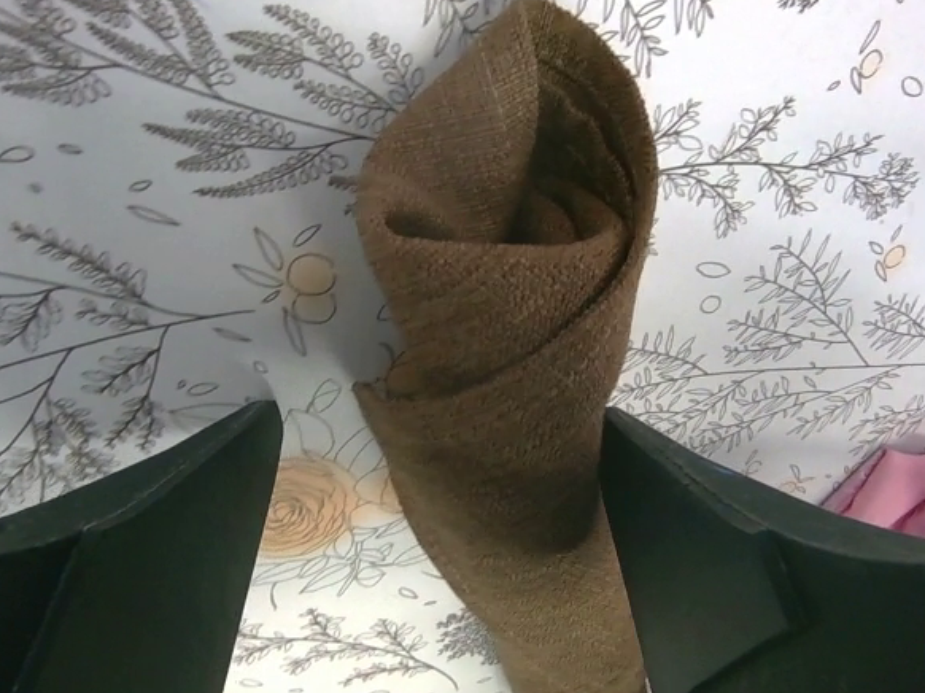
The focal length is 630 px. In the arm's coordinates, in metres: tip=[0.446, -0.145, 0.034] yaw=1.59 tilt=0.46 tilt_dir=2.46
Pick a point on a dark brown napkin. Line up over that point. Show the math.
Dark brown napkin: pixel (507, 188)
Spot straight below the gripper: (434, 419)
Gap right in the image ≈ 0.012 m
Gap up in the image ≈ 0.058 m
Image right, in the arm's axes = (cos(yaw), sin(yaw)) = (cos(1.59), sin(1.59)) = (-0.019, 1.000)
Image up, in the arm's axes = (-sin(yaw), cos(yaw)) = (-1.000, -0.019)
Move = gap right · image right + gap up · image up = 0.012 · (-0.019, 1.000) + 0.058 · (-1.000, -0.019) = (-0.058, 0.011) m
Goal = tip + move = (0.446, -0.145) + (-0.058, 0.011) = (0.388, -0.134) m
Distance to move = √((-0.058)² + 0.011²) = 0.059 m
Lined up before the move (within 0.02 m)? 0.059 ≥ 0.02, so no
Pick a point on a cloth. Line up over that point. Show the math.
Cloth: pixel (906, 493)
Spot straight below the gripper: (434, 419)
Gap right in the image ≈ 0.187 m
Gap up in the image ≈ -0.077 m
Image right, in the arm's axes = (cos(yaw), sin(yaw)) = (cos(1.59), sin(1.59)) = (-0.019, 1.000)
Image up, in the arm's axes = (-sin(yaw), cos(yaw)) = (-1.000, -0.019)
Move = gap right · image right + gap up · image up = 0.187 · (-0.019, 1.000) + (-0.077) · (-1.000, -0.019) = (0.073, 0.188) m
Goal = tip + move = (0.446, -0.145) + (0.073, 0.188) = (0.519, 0.043) m
Distance to move = √(0.073² + 0.188²) = 0.202 m
Lined up before the move (within 0.02 m)? 0.202 ≥ 0.02, so no
